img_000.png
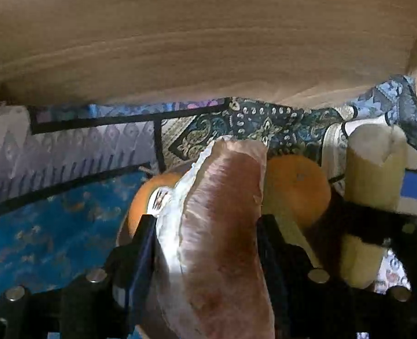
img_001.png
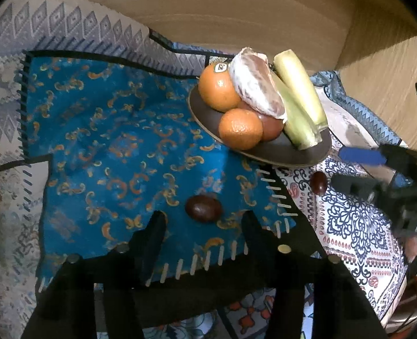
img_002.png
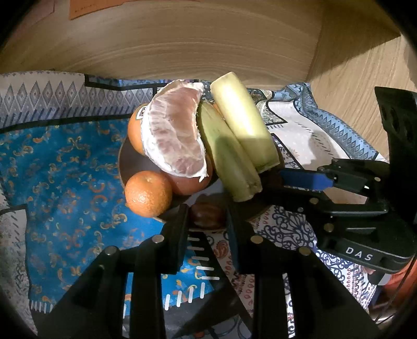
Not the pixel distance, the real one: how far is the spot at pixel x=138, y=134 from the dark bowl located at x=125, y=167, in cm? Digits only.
3.7
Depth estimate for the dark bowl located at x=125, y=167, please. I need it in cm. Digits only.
15.4
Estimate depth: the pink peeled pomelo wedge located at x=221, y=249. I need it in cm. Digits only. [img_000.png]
10.7
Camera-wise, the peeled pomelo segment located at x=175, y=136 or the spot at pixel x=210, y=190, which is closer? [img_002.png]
peeled pomelo segment located at x=175, y=136
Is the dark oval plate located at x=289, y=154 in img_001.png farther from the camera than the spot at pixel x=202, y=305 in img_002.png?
yep
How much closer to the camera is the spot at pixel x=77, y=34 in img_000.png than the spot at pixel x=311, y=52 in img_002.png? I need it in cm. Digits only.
8.0
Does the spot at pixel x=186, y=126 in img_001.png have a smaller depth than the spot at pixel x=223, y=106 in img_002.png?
nope
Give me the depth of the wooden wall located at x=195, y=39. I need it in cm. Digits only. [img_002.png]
20.0
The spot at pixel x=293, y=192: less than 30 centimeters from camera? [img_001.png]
yep
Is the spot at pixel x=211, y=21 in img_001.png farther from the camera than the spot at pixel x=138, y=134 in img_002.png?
yep
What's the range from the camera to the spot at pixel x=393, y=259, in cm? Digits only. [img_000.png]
21.1
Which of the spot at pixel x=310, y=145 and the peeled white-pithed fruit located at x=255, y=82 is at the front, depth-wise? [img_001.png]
peeled white-pithed fruit located at x=255, y=82
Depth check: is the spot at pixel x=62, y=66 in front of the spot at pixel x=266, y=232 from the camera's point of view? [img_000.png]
nope
